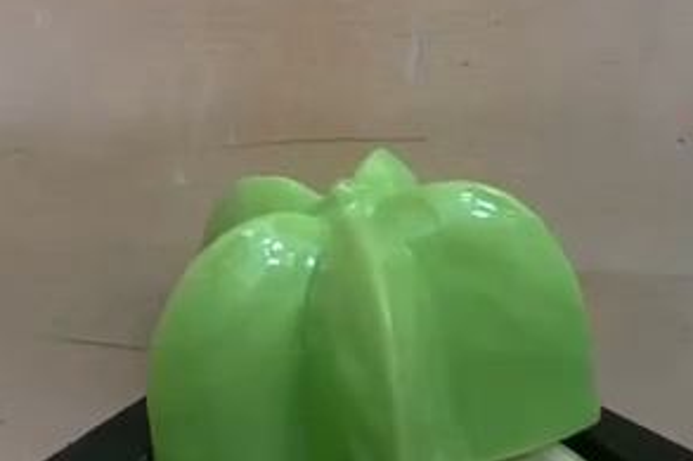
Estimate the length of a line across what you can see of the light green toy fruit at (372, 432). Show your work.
True size ≈ 4.9 cm
Endpoints: (157, 459), (596, 406)
Size in the image = sqrt((596 - 157)^2 + (459 - 406)^2) = 442 px
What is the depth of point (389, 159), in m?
0.09
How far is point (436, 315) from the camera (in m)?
0.08
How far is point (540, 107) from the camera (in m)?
0.11
